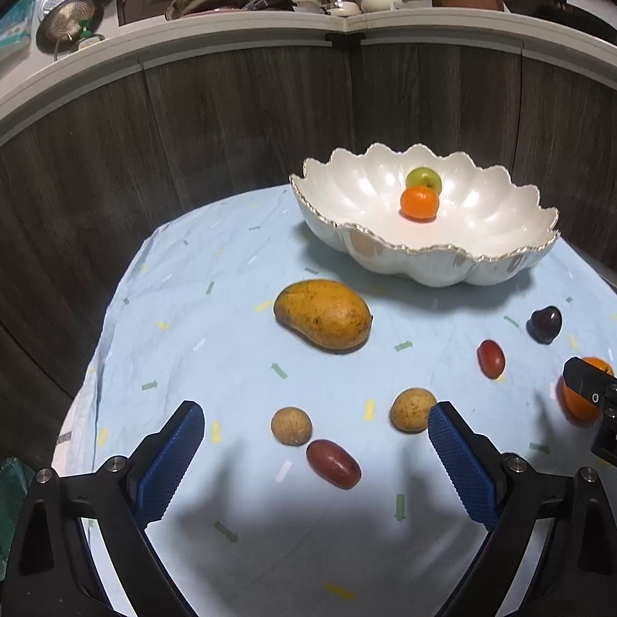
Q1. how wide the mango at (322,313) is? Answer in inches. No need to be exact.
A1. ~2 in

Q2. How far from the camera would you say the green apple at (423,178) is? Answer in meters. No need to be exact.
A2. ~0.31 m

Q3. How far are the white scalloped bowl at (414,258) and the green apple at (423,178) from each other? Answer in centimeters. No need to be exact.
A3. ~20 cm

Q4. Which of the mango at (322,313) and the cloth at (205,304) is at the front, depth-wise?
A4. the mango

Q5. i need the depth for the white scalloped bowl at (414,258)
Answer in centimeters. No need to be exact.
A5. ~18 cm

